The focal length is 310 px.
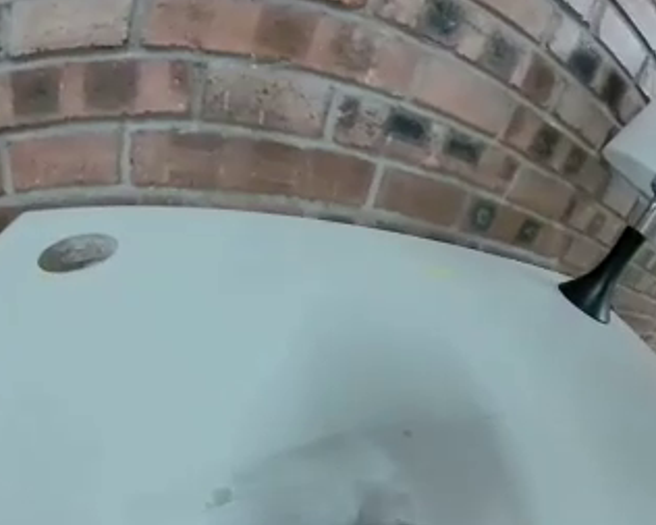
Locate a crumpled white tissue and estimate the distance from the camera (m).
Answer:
[318,478], 0.105 m

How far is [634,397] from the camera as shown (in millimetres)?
209

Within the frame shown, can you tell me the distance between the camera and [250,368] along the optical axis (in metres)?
0.152

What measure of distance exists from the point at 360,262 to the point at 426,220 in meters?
0.150

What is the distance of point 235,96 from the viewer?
11.17 inches

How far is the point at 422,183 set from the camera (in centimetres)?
36.4

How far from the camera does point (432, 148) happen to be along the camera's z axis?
1.131ft

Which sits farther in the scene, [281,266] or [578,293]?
[578,293]

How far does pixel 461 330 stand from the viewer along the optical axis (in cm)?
22.7

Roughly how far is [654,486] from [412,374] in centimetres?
21.9

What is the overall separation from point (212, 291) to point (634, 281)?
2.926 feet

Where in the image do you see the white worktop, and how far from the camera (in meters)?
(98, 391), 0.122 meters

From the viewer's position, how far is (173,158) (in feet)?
0.967

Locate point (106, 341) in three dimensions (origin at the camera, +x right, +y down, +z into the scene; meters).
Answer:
(-0.116, 0.033, 0.149)

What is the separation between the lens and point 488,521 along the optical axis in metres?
0.094

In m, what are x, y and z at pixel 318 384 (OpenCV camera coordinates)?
(-0.006, 0.061, 0.151)

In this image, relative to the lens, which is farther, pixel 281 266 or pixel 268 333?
pixel 281 266

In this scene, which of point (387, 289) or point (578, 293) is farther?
point (578, 293)

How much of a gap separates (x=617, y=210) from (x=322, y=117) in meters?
0.524
